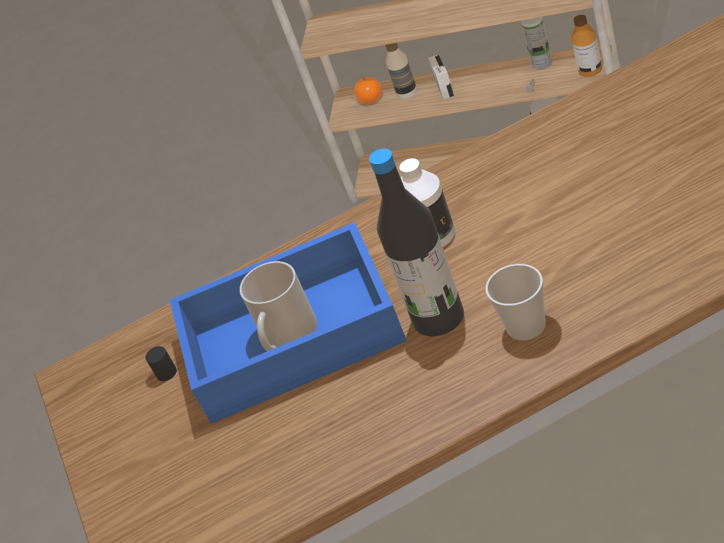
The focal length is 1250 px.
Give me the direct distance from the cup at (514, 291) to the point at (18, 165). roughly 8.6 ft
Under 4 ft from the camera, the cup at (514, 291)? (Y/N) N
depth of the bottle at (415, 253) Somewhere near 5.4 ft.
